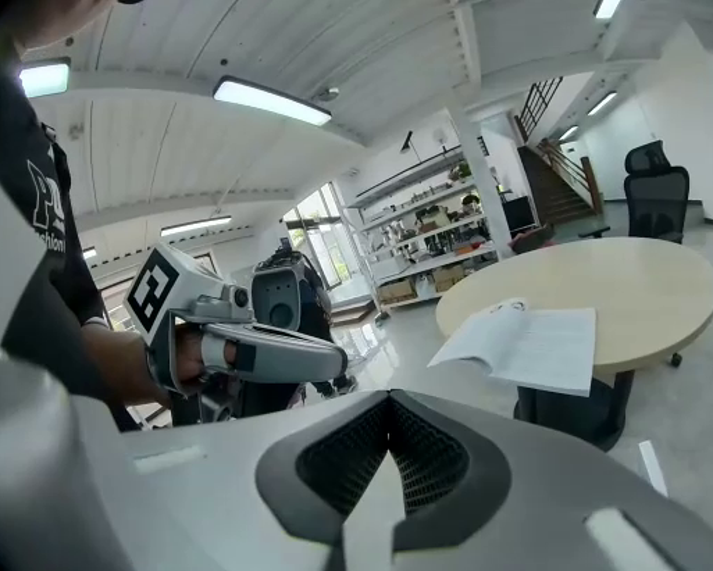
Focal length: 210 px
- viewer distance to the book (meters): 0.35
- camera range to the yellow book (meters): can't see any yellow book
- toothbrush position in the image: not in frame
